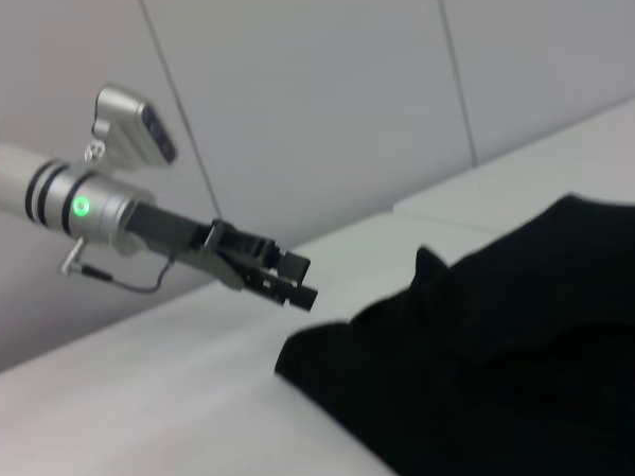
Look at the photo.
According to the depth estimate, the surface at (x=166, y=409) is 20.9 inches from the camera.
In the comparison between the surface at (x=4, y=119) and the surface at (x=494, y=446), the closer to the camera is the surface at (x=494, y=446).
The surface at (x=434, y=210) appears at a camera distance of 32.6 inches.
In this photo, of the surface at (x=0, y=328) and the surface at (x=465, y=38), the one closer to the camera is the surface at (x=0, y=328).
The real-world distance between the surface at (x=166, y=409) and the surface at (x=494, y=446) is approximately 11.0 inches.
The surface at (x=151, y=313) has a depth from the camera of 30.1 inches.
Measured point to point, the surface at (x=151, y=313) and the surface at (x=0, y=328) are 7.2 inches apart.
